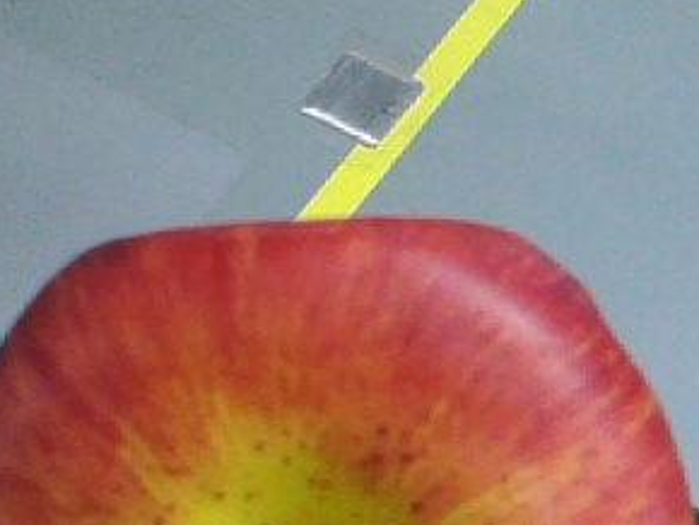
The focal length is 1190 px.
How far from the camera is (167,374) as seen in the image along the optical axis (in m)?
0.115

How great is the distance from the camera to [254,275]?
12.3 centimetres

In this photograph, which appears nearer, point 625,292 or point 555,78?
point 625,292

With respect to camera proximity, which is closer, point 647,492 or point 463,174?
point 647,492

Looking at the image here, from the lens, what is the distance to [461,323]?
115 millimetres

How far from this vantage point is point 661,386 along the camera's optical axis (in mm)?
1224

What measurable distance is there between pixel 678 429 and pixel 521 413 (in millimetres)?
1152

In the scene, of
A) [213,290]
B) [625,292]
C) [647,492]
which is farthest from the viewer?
[625,292]

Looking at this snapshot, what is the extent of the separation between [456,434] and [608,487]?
0.014 meters

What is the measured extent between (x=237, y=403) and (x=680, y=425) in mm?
1151

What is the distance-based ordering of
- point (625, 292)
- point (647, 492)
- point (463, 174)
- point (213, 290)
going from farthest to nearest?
1. point (463, 174)
2. point (625, 292)
3. point (213, 290)
4. point (647, 492)

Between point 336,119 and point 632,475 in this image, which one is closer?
point 632,475

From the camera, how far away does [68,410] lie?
0.111 m

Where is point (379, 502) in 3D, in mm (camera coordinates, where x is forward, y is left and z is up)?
(107, -3, -22)

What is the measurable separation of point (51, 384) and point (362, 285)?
3.2 cm

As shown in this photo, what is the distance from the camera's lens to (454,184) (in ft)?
4.577

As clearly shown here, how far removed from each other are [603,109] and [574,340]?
4.485 ft

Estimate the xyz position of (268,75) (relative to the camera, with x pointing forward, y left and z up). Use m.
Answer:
(1.512, 0.103, 0.237)

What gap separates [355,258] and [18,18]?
157.9cm

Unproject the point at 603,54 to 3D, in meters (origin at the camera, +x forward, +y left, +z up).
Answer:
(1.482, -0.312, 0.257)

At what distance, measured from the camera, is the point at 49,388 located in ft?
0.372

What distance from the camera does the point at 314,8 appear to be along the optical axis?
5.144 ft

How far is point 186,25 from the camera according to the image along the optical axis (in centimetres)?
157.1
